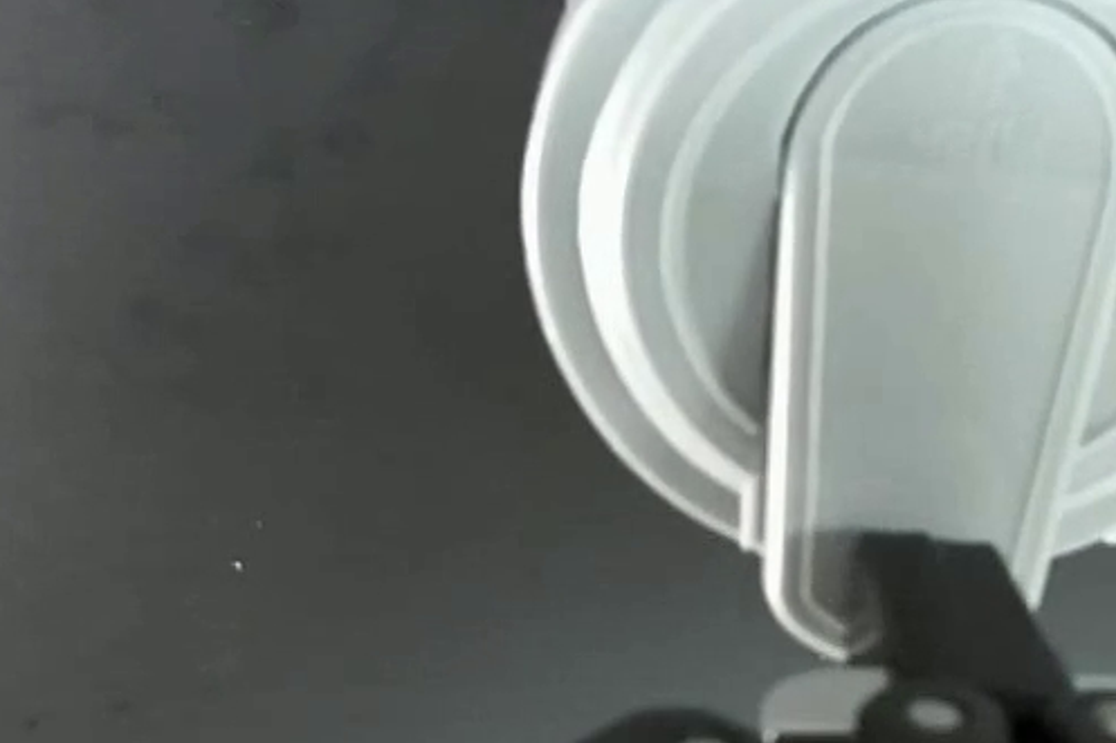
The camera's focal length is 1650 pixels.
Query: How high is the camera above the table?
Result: It's 40.0 centimeters up.
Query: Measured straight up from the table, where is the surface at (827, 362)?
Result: It's 24.5 centimeters up.
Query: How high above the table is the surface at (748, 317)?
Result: It's 24.1 centimeters up.
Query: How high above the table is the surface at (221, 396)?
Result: It's 0.0 centimeters up.
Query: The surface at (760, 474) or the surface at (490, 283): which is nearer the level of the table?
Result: The surface at (490, 283) is lower.
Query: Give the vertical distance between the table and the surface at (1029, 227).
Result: Its height is 24.3 centimeters.
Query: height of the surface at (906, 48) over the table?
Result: Its height is 24.3 centimeters.
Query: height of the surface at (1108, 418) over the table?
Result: It's 23.8 centimeters up.
